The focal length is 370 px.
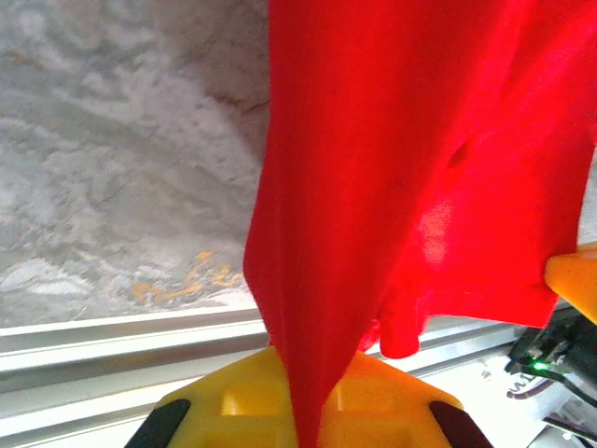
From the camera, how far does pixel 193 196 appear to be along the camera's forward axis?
10.5 cm

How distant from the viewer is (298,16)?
8.8 cm

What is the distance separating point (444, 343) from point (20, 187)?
24.8 centimetres

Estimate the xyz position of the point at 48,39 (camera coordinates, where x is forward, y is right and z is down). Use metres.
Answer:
(0.072, -0.051, -0.037)

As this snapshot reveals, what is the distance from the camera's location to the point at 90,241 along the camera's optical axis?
0.323ft

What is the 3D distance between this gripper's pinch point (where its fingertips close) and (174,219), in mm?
55

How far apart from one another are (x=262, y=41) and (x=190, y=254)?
0.215 ft

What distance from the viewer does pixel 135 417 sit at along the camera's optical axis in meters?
0.147

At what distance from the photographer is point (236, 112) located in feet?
0.322

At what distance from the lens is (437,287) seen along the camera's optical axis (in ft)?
0.576

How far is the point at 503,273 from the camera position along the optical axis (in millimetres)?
188

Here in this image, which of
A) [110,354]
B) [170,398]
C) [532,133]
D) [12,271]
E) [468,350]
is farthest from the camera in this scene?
[468,350]

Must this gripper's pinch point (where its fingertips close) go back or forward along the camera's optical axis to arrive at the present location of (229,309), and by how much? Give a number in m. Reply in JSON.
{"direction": "forward", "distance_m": 0.044}

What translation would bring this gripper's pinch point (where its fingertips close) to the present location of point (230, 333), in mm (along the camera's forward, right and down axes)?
(52, -30, 8)

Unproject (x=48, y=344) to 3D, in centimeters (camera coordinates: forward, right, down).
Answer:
(10.9, -7.7, 3.6)

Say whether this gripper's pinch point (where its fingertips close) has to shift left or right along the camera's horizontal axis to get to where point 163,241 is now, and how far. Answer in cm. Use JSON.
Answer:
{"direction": "left", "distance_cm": 4.3}

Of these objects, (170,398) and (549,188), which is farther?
(549,188)

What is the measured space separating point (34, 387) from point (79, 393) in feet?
0.046

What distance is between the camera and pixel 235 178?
0.357 feet

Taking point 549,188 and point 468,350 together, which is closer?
point 549,188

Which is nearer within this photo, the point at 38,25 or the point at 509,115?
the point at 38,25

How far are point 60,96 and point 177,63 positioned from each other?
2.6 centimetres

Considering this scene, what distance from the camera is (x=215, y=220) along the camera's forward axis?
11.3 cm

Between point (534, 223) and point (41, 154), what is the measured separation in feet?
0.652

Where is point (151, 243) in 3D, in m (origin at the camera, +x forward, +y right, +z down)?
(0.107, -0.045, 0.005)

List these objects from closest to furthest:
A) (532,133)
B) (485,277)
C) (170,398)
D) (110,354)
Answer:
(170,398) < (110,354) < (532,133) < (485,277)

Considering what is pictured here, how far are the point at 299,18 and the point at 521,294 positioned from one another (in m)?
0.179
